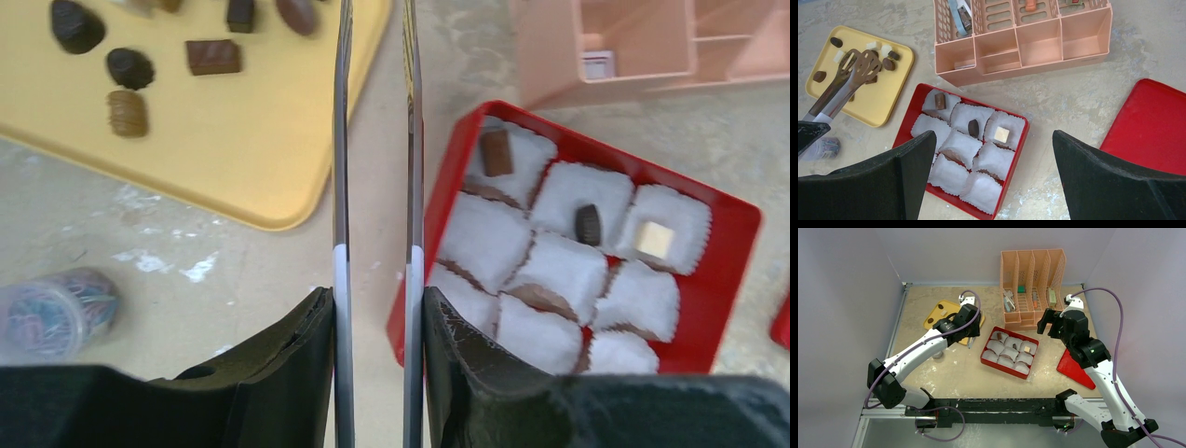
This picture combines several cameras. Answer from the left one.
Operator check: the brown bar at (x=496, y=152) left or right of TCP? For the brown bar at (x=496, y=152), it's right.
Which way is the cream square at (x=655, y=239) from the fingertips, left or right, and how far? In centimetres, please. It's 23.0 cm right.
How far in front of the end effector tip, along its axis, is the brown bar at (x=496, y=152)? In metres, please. Approximately 0.178 m.
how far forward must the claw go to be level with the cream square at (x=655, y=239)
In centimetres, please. Looks like 14.4 cm.
